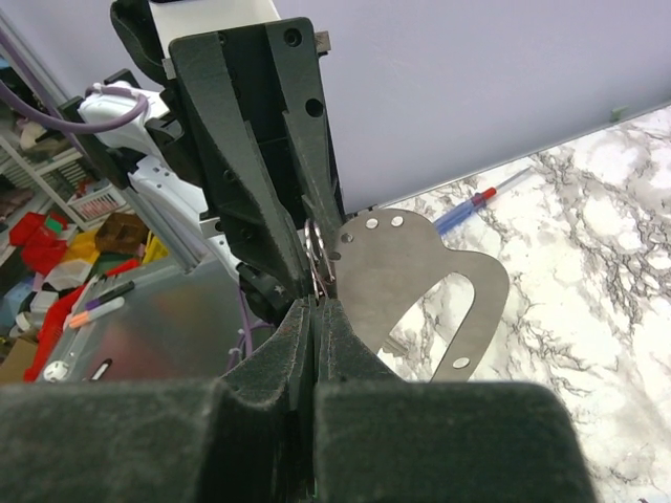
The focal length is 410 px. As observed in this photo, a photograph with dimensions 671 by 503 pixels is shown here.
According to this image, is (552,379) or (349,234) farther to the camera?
(552,379)

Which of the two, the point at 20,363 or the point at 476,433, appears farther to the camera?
the point at 20,363

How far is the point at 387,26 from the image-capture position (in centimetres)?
60.8

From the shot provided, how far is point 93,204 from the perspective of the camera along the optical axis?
233.3 centimetres

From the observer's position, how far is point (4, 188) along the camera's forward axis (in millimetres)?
2336

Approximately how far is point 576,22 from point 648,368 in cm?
52.7

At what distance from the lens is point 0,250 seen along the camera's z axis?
80.33 inches

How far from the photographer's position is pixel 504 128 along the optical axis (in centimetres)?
72.2

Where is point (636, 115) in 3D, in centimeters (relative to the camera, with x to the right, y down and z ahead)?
(49.4, -23.0, 67.2)

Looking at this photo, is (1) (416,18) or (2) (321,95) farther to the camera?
(1) (416,18)

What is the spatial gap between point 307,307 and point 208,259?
0.74 m

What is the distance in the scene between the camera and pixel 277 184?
0.21 metres

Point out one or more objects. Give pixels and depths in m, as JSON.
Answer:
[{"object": "screwdriver", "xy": [476, 200], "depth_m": 0.633}]

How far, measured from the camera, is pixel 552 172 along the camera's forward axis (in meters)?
0.64

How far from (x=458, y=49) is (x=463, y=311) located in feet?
1.35

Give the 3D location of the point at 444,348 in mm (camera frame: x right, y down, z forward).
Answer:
(124, 111, 485)

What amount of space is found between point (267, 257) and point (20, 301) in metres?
2.56

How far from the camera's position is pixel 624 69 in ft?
2.21
